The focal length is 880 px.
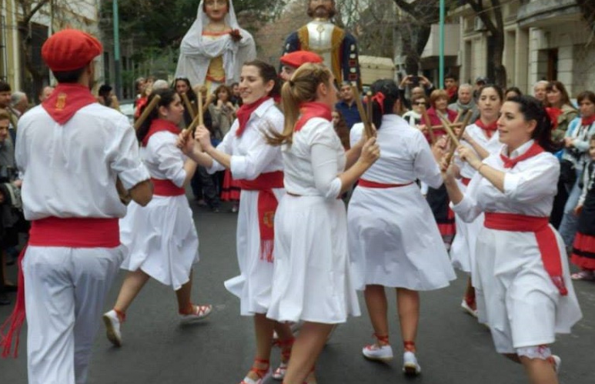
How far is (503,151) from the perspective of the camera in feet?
15.9

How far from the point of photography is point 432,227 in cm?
579

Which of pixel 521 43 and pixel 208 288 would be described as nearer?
pixel 208 288

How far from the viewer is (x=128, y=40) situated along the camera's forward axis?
125 feet

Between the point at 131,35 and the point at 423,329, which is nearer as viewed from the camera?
the point at 423,329

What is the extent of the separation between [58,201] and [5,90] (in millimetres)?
6557

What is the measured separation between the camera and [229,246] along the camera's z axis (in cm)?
1036

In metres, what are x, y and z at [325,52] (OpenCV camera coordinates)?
(0.31, -1.53, 9.60)

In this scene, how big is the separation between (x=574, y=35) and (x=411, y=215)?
2081 cm

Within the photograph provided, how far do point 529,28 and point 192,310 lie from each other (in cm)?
2406

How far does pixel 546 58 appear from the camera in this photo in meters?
28.0

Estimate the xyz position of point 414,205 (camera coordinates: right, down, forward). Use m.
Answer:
(0.76, 0.09, 5.73)

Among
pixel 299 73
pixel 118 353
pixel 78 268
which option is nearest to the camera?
pixel 78 268

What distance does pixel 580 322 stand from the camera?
7.07m

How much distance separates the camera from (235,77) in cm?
1112

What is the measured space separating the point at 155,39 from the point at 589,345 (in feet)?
111

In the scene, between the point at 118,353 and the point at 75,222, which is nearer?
the point at 75,222

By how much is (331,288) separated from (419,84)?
11.0 meters

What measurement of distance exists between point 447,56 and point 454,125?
118 ft

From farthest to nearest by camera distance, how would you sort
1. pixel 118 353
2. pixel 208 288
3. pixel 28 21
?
pixel 28 21, pixel 208 288, pixel 118 353

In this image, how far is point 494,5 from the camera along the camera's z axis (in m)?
19.2

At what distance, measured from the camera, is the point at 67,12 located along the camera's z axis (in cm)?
2025

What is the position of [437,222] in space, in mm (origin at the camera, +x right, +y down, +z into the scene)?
(1639, 351, 10270)
